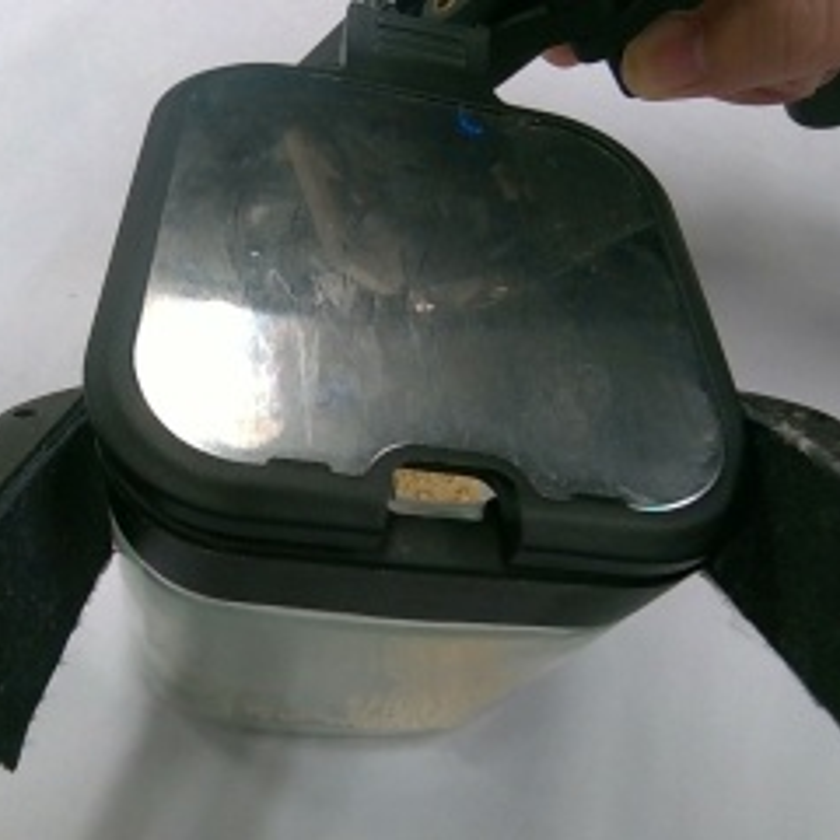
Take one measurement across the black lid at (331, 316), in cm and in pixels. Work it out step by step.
Real span ≈ 6.8 cm
Edge pixels: (107, 281), (729, 380)
Span in pixels = sqrt((729 - 107)^2 + (380 - 281)^2) = 630 px
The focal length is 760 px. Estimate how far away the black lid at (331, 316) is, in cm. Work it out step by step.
Distance from the camera = focal length * real span / span in pixels = 760 * 6.8 / 630 = 8.2 cm
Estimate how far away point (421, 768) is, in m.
0.144
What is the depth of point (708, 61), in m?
0.144
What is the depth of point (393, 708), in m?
0.127
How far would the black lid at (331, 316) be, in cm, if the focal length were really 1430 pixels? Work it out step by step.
Distance from the camera = focal length * real span / span in pixels = 1430 * 6.8 / 630 = 15.4 cm
